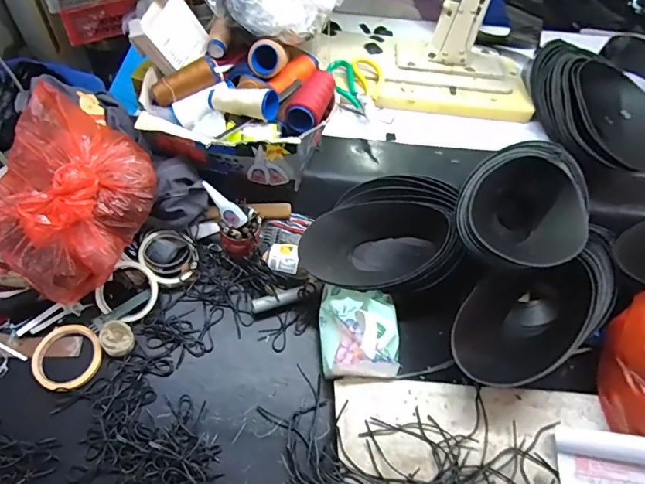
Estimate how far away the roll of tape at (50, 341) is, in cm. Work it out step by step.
Edge pixels: (31, 357), (102, 357)
Real size ≈ 10.4 cm
Size in the image = 102 - 31 = 71 px
Focal length ≈ 450 px
Distance from the camera = focal length × real size / size in the image = 450 × 10.4 / 71 = 65.9 cm
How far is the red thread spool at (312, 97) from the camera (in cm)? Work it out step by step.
Edge pixels: (331, 73), (292, 130)
Real size ≈ 10.4 cm
Size in the image = √((331 - 292)² + (130 - 73)²) = 69 px
Distance from the camera = focal length × real size / size in the image = 450 × 10.4 / 69 = 67.8 cm
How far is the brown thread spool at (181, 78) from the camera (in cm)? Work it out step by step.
Edge pixels: (151, 98), (215, 67)
Real size ≈ 11.2 cm
Size in the image = √((215 - 151)² + (98 - 67)²) = 71 px
Distance from the camera = focal length × real size / size in the image = 450 × 11.2 / 71 = 71.0 cm
